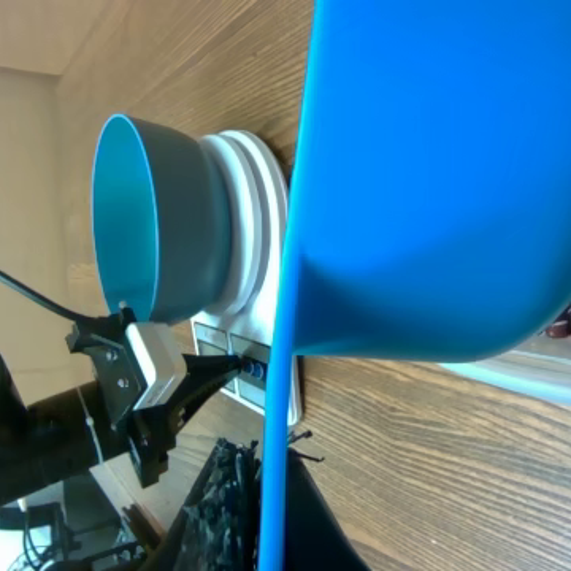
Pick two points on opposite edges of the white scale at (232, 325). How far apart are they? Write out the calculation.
Real span ≈ 22.2 cm
Edges: (231, 397), (245, 132)
Span in pixels = √((245 - 231)² + (397 - 132)²) = 265 px
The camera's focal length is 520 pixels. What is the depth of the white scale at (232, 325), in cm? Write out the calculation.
Distance = focal length · real span / span in pixels = 520 · 22.2 / 265 = 43.6 cm
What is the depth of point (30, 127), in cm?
107.1
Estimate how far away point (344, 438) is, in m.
0.34
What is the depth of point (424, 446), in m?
0.28
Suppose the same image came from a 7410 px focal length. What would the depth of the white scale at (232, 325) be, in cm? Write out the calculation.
Distance = focal length · real span / span in pixels = 7410 · 22.2 / 265 = 620.8 cm
